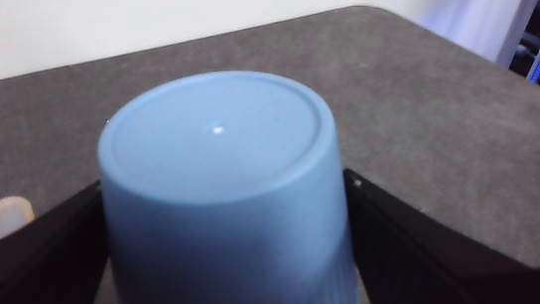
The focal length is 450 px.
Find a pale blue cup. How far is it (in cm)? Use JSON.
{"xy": [220, 164], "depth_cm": 9.4}
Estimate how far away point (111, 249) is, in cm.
10.7
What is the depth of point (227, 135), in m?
0.101
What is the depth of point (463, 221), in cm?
43.2
